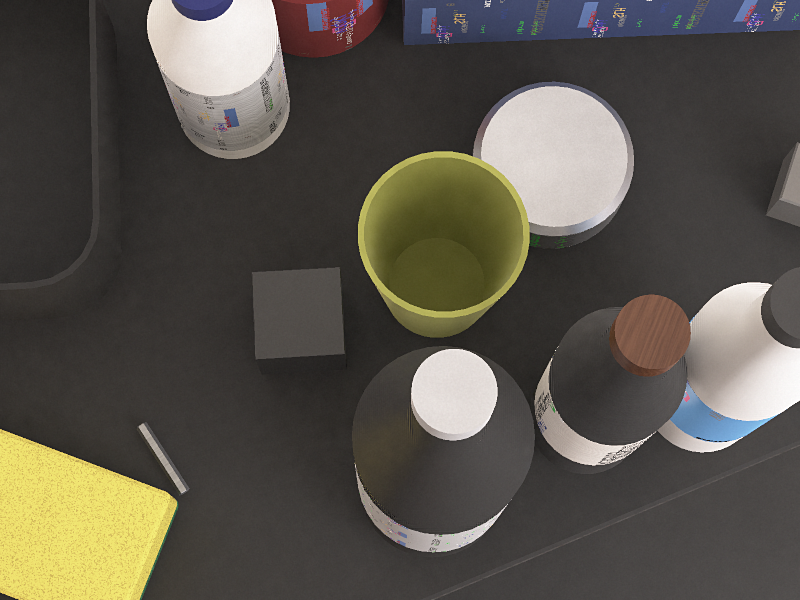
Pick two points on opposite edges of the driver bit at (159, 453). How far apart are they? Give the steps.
True size ≈ 4.3 cm
Edge pixels: (140, 424), (184, 492)
Size in pixels = sqrt((184 - 140)^2 + (492 - 424)^2) = 81 px
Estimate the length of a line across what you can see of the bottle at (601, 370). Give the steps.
True size ≈ 5.8 cm
Edge pixels: (565, 334), (658, 427)
Size in pixels = sqrt((658 - 565)^2 + (427 - 334)^2) = 132 px
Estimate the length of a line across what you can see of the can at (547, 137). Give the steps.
True size ≈ 8.6 cm
Edge pixels: (517, 89), (603, 226)
Size in pixels = sqrt((603 - 517)^2 + (226 - 89)^2) = 162 px
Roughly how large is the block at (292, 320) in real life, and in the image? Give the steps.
True size ≈ 4.5 cm
Edge pixels: (254, 323), (343, 318)
Size in pixels = sqrt((343 - 254)^2 + (323 - 318)^2) = 89 px
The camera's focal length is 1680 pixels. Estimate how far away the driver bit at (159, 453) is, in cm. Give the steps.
Depth = focal length * true size / size in pixels = 1680 * 4.3 / 81 = 89.2 cm
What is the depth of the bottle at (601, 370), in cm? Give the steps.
Depth = focal length * true size / size in pixels = 1680 * 5.8 / 132 = 73.8 cm
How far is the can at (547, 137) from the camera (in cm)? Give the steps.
Depth = focal length * true size / size in pixels = 1680 * 8.6 / 162 = 89.2 cm
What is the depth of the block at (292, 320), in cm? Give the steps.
Depth = focal length * true size / size in pixels = 1680 * 4.5 / 89 = 84.9 cm
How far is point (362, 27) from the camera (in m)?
0.905
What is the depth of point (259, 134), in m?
0.889
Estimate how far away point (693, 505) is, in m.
1.748
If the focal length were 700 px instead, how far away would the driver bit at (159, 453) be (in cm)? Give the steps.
Depth = focal length * true size / size in pixels = 700 * 4.3 / 81 = 37.2 cm
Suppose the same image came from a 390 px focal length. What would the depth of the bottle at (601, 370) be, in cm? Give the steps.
Depth = focal length * true size / size in pixels = 390 * 5.8 / 132 = 17.1 cm
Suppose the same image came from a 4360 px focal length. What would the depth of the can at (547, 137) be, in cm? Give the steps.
Depth = focal length * true size / size in pixels = 4360 * 8.6 / 162 = 231.5 cm
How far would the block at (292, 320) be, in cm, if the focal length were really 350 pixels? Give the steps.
Depth = focal length * true size / size in pixels = 350 * 4.5 / 89 = 17.7 cm
